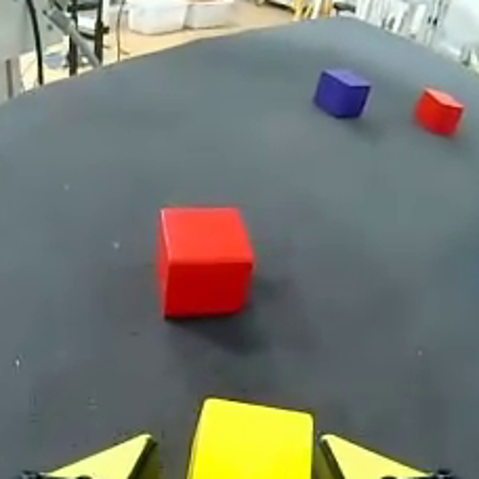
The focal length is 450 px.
Does the purple cube at 345,95 have to move farther from or closer to the camera to get to the yellow cube at 251,465? Answer in JSON. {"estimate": "closer"}
Quick check: is the red cube at 204,259 too wide for fingers that open to 4.3 cm? Answer in JSON. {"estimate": false}
Does the purple cube at 345,95 need to be pushed right or left to be horizontally centred in the photo? Answer in JSON. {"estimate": "left"}
To be placed on the red cube at 204,259, does the yellow cube at 251,465 have to go down or up in the frame? Answer in JSON. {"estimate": "up"}
Hey, can you tell me whether the yellow cube at 251,465 is closer to the camera or farther from it than the red cube at 204,259? Answer in JSON. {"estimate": "closer"}
Keeping the purple cube at 345,95 where it is, which way must the yellow cube at 251,465 be moved to reach it, right or left? Answer in JSON. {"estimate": "right"}
Considering only the image's vertical axis, to reach the yellow cube at 251,465, which way does the purple cube at 345,95 need to move? Answer in JSON. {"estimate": "down"}
